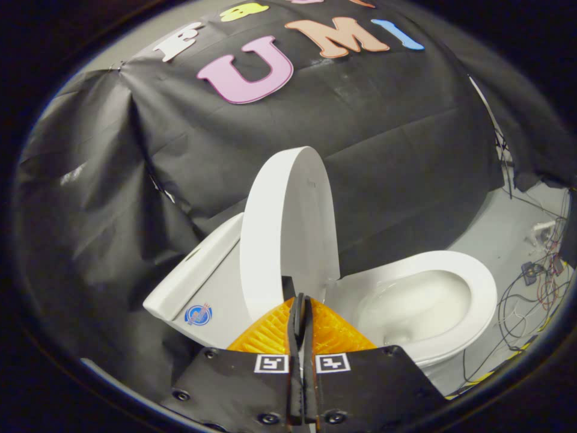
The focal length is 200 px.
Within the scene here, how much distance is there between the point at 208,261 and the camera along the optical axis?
30.6 centimetres

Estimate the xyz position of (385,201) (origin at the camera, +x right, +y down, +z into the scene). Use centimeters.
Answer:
(34.6, -6.4, 64.5)

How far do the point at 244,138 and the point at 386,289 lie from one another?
64.2 cm

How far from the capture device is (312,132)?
22.71 inches

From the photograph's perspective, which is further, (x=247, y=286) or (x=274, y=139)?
(x=274, y=139)

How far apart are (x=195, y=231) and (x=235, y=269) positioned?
0.340 meters

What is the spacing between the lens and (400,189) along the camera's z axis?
24.71 inches

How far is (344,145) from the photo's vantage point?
58.6cm

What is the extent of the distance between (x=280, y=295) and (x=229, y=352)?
0.207ft

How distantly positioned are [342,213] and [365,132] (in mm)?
336

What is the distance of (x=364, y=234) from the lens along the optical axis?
691mm

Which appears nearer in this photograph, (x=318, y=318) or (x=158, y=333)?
(x=318, y=318)

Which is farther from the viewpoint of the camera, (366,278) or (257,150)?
(257,150)

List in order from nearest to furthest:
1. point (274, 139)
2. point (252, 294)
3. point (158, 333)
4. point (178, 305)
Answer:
point (252, 294) → point (178, 305) → point (158, 333) → point (274, 139)

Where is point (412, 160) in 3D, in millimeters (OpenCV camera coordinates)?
(441, -242, 588)

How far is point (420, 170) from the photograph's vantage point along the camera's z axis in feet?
1.962

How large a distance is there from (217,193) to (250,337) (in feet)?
2.040

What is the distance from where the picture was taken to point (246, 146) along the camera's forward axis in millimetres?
600

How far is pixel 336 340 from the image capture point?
0.081m

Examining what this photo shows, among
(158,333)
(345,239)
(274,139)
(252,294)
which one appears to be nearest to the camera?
(252,294)

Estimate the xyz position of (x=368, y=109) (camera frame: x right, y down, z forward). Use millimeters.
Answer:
(261, -424, 536)

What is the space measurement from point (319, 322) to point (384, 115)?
71.7 centimetres

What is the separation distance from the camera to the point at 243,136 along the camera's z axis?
23.20 inches
